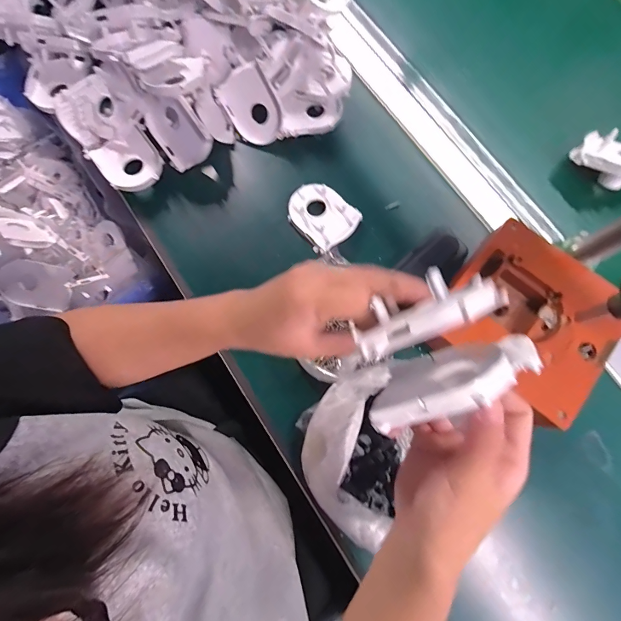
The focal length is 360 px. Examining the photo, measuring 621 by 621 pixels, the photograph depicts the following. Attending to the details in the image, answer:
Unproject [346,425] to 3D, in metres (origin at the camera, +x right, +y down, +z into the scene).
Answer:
(0.034, 0.110, 0.347)

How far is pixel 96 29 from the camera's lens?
39.1cm

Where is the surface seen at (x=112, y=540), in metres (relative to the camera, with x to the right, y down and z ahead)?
(-0.110, 0.127, 0.201)

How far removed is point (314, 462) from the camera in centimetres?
34.1

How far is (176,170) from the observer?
44.3cm

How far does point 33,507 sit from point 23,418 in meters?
0.056

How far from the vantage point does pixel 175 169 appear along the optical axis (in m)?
0.442

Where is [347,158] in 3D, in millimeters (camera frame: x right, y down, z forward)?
(46, -188, 448)

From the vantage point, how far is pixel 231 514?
0.304 meters

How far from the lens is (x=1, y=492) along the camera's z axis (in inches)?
6.87

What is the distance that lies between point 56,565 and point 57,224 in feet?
1.686

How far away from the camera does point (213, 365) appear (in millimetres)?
664

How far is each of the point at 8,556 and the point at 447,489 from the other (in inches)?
8.52

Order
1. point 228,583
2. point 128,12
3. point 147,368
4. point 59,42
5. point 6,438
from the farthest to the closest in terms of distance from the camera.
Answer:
point 59,42, point 128,12, point 147,368, point 228,583, point 6,438

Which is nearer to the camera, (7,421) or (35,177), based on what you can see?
(7,421)

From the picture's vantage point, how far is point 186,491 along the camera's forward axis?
0.867ft

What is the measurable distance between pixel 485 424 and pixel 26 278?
0.582m

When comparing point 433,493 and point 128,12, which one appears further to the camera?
point 128,12

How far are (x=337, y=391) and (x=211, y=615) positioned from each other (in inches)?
7.52

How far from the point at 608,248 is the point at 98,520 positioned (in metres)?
0.463

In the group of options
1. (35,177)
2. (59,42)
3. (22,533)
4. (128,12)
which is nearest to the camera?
(22,533)

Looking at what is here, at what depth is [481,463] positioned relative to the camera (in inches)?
7.97

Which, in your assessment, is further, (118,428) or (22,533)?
(118,428)
